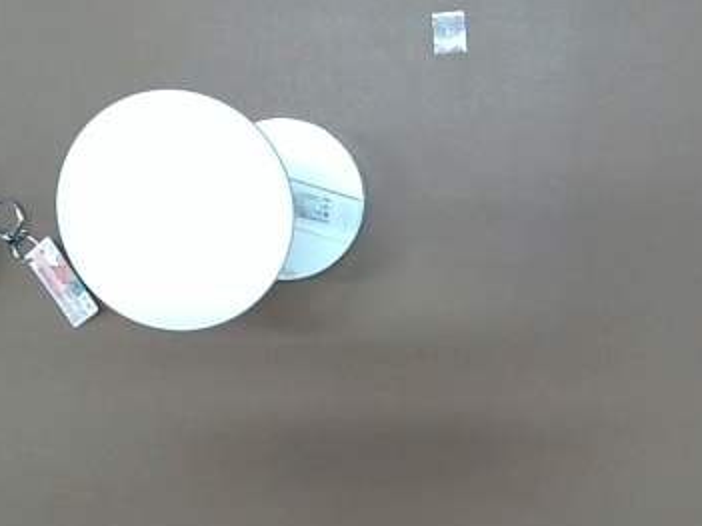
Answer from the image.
Operator: Depth reading at the spot at <125, 79> (centimetres)?
Robot: 59.1 cm
Operator: which is deeper the spot at <159, 217> or the spot at <343, 161>
Robot: the spot at <343, 161>
Operator: Can you tell how far the spot at <623, 499> is from the camera (centimetres)?
Robot: 61.3 cm
Operator: Give me the depth of the spot at <125, 7>. Answer in centimetres.
Robot: 58.4 cm
Operator: the depth at the spot at <663, 381> (centimetres)?
Robot: 59.9 cm
Operator: Please tell me the depth of the spot at <325, 13> as seen from the camera. Answer in centimetres.
Robot: 57.7 cm
Operator: Find the distance between the spot at <325, 13> and the spot at <125, 79>. Answer in centimetres.
Robot: 15.7 cm
